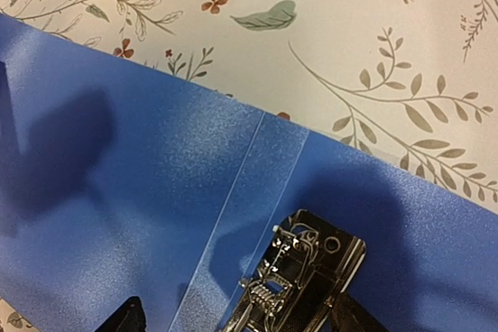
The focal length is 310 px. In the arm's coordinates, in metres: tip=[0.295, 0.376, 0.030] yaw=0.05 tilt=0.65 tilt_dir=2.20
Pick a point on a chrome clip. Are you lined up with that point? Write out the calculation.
Chrome clip: at (311, 259)
Spot straight below the gripper: (247, 303)
Offset right in the picture ~ 0.023 m
Offset up in the picture ~ 0.018 m
Picture right, in the arm's axes = (cos(yaw), sin(yaw)) = (cos(0.05), sin(0.05)) = (0.999, 0.050)
Picture up, in the arm's axes = (-sin(yaw), cos(yaw)) = (-0.050, 0.999)
Move = offset right * picture right + offset up * picture up = 0.023 * (0.999, 0.050) + 0.018 * (-0.050, 0.999) = (0.022, 0.019) m
New position = tip + move = (0.295, 0.376) + (0.022, 0.019) = (0.317, 0.395) m
Distance to move = sqrt(0.022**2 + 0.019**2) = 0.029 m
Lined up (within 0.02 m)? 0.029 >= 0.02, so no
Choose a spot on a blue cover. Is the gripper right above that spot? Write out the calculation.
Blue cover: at (107, 179)
Spot straight below the gripper: (247, 303)
Offset right in the picture ~ -0.076 m
Offset up in the picture ~ 0.047 m
Picture right, in the arm's axes = (cos(yaw), sin(yaw)) = (cos(0.05), sin(0.05)) = (0.999, 0.050)
Picture up, in the arm's axes = (-sin(yaw), cos(yaw)) = (-0.050, 0.999)
Move = offset right * picture right + offset up * picture up = -0.076 * (0.999, 0.050) + 0.047 * (-0.050, 0.999) = (-0.078, 0.043) m
New position = tip + move = (0.295, 0.376) + (-0.078, 0.043) = (0.217, 0.419) m
Distance to move = sqrt((-0.078)**2 + 0.043**2) = 0.089 m
Lined up (within 0.02 m)? 0.089 >= 0.02, so no
